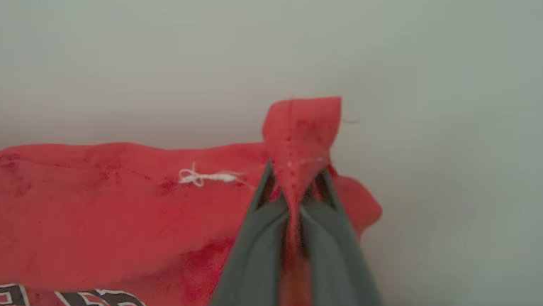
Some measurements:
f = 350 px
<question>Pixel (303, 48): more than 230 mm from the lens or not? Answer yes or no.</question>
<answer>no</answer>
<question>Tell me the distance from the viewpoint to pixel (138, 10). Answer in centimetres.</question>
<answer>roughly 15.3 cm</answer>
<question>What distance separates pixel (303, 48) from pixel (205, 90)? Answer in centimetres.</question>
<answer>roughly 5.5 cm</answer>
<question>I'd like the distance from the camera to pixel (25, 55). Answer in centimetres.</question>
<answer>roughly 18.1 cm</answer>
